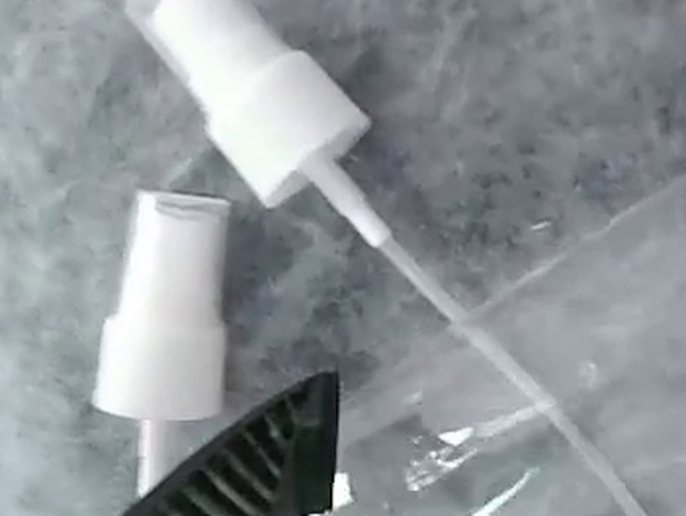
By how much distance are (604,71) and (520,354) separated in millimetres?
50

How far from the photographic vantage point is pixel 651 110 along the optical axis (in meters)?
0.135

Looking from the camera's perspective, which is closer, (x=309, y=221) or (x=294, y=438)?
(x=294, y=438)

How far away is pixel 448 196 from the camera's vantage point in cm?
15.4

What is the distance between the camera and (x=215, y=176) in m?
0.177

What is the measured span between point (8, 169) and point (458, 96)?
0.107 metres

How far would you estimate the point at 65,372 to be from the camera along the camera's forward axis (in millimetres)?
203

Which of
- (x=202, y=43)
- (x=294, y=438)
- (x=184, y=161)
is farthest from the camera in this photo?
(x=184, y=161)

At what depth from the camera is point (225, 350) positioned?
0.175 m

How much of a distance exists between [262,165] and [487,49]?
0.043 meters

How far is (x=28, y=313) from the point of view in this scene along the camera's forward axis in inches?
8.13

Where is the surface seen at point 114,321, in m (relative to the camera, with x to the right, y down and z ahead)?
(-0.042, 0.012, 0.171)

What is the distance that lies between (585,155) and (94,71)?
0.104 metres

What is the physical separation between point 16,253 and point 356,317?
0.086 m

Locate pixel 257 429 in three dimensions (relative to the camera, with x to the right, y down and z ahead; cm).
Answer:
(-1.2, 2.3, 12.1)

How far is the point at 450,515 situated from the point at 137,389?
2.42 inches

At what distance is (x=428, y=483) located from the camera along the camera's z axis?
6.39 inches

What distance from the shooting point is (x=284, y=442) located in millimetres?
118

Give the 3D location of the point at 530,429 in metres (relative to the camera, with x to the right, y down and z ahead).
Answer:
(0.033, 0.030, 0.152)

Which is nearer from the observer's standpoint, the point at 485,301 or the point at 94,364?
the point at 485,301

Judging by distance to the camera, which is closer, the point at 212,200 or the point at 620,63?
the point at 620,63

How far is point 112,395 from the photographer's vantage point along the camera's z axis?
0.166 metres

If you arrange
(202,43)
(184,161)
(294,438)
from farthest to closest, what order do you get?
(184,161) → (202,43) → (294,438)
